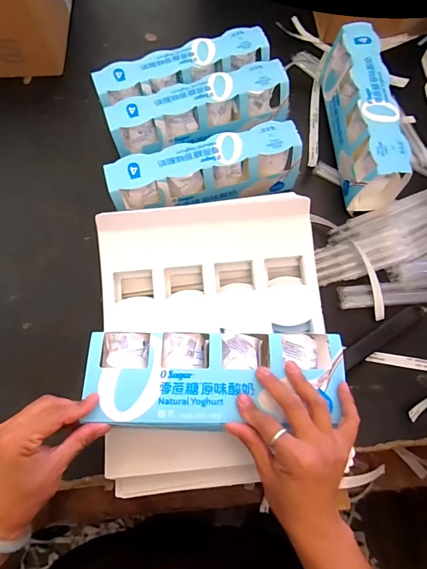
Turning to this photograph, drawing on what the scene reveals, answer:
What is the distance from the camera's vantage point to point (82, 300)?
517 millimetres

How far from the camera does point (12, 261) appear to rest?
1.743 ft

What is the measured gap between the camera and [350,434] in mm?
334

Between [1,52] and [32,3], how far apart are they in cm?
9.5

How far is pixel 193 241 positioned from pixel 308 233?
0.153 meters

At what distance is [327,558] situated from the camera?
0.303 meters

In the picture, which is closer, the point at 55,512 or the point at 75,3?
the point at 55,512

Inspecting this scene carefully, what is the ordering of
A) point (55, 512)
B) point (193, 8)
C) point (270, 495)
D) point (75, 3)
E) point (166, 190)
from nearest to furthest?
point (270, 495) → point (166, 190) → point (55, 512) → point (75, 3) → point (193, 8)

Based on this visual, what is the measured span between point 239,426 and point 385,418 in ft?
0.781

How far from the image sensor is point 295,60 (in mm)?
635

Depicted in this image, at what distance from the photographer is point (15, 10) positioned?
533 millimetres

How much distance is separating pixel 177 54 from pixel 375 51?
0.961 feet

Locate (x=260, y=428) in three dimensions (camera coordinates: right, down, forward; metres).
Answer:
(0.044, 0.134, 0.328)

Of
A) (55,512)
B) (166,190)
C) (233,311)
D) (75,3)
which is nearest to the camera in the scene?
(233,311)

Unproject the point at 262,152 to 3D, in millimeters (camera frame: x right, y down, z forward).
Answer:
(67, -180, 483)

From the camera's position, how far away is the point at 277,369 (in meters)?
0.373

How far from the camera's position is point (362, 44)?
52.4 cm

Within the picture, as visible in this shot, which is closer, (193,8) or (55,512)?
(55,512)

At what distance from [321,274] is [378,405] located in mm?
194

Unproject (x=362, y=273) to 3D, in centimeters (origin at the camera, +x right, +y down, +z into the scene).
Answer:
(21.7, -1.6, 51.3)

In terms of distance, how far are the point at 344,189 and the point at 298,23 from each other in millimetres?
363

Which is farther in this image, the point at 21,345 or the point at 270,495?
the point at 21,345

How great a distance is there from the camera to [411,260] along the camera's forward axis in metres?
0.512
